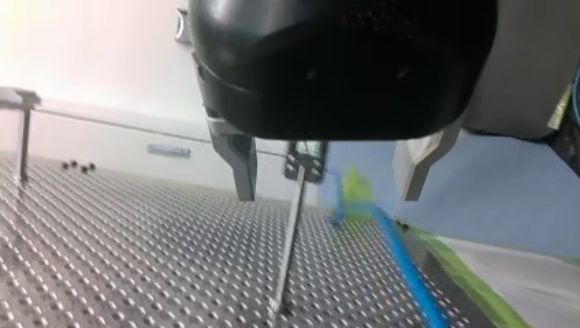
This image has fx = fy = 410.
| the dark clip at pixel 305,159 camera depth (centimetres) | 31.5 |
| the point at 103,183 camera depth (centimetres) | 60.5 |
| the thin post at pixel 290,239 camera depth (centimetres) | 32.5 |
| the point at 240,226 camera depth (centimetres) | 53.1 |
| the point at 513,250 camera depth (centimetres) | 71.3 |
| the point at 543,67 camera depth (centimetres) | 114.6 |
